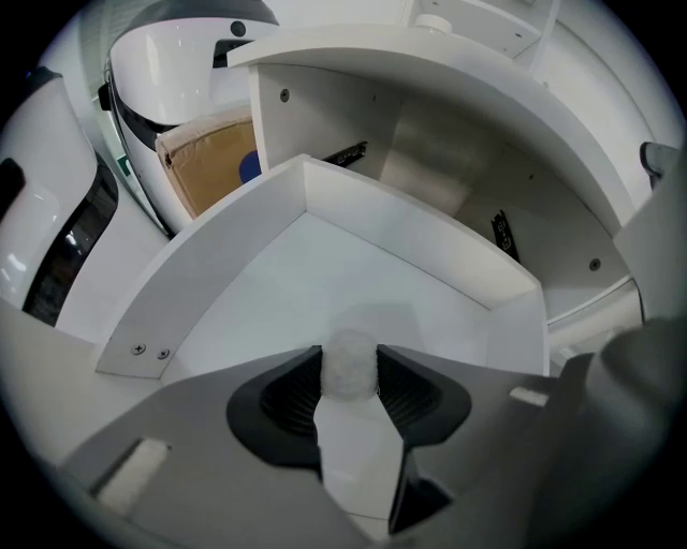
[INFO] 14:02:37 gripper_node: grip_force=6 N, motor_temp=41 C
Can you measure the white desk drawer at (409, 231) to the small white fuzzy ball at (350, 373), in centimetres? 15.3 cm
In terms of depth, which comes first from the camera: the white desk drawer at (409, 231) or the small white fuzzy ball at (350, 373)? the small white fuzzy ball
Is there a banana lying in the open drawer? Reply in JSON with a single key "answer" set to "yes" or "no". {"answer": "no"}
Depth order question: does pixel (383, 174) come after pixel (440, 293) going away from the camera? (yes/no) yes
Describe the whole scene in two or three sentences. A gripper with black ribbed fingers holds a small white fuzzy object above an open, empty white drawer. The drawer is pulled out of a white cabinet, with dark metal runners visible inside. Behind it on the left are a brown cardboard box and glossy white machines with black parts.
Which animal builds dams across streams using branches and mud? The beaver
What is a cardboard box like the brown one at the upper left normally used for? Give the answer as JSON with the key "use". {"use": "storing or shipping items"}
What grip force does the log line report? 6 N
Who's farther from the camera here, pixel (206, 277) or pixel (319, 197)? pixel (319, 197)
